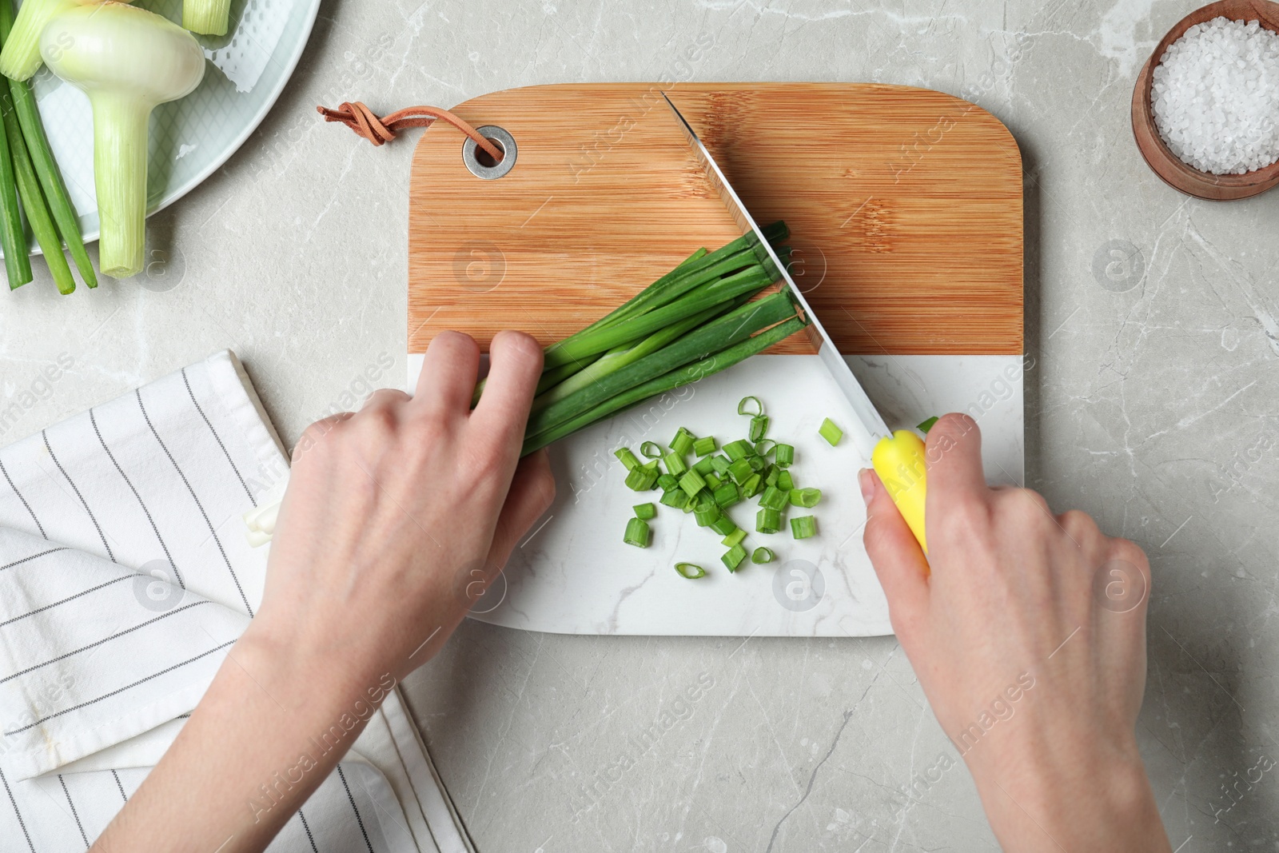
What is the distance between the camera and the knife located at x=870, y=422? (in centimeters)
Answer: about 45.2 centimeters
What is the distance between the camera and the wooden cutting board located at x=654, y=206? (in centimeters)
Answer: about 46.9 centimeters
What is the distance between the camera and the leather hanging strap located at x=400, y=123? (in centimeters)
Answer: about 48.2 centimeters
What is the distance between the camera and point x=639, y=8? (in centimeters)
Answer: about 49.3 centimeters
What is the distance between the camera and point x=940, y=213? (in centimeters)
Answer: about 46.8 centimeters
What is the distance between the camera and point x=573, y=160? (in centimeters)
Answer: about 46.6 centimeters
